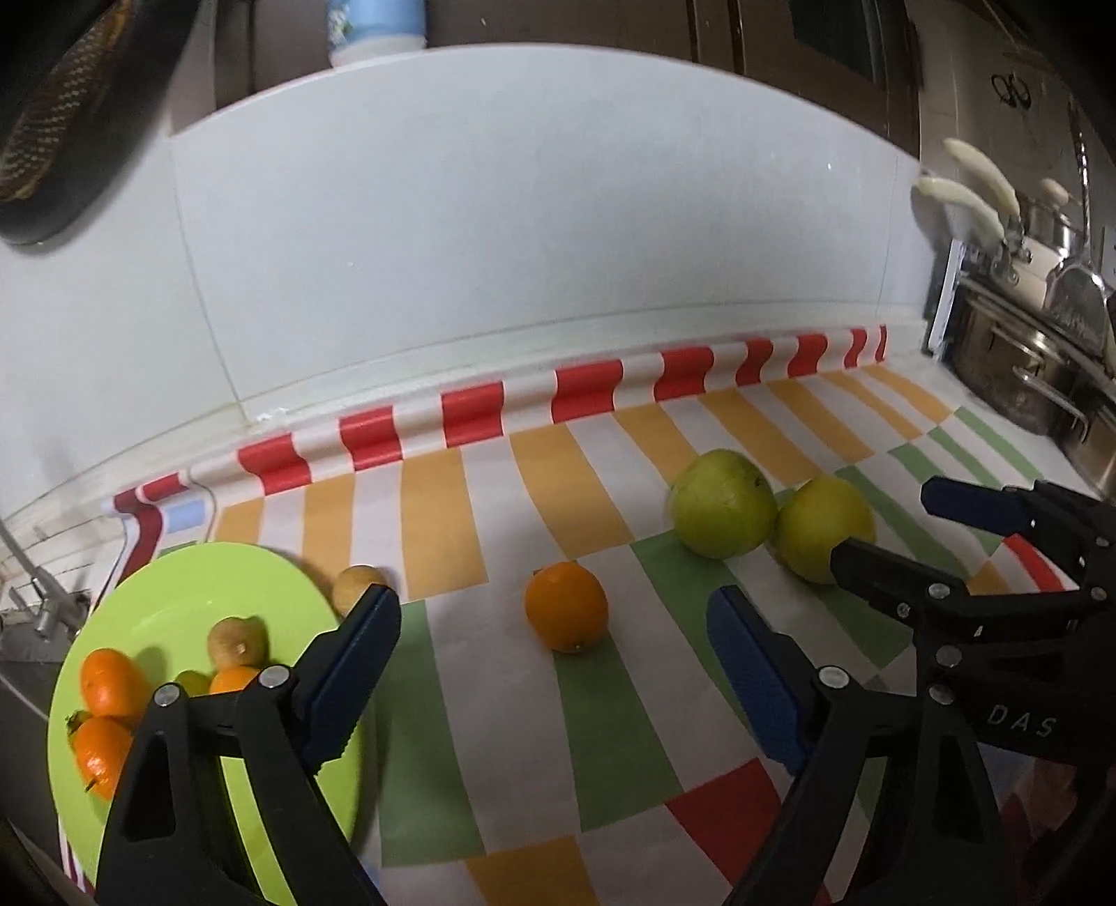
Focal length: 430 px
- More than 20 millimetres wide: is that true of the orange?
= Yes.
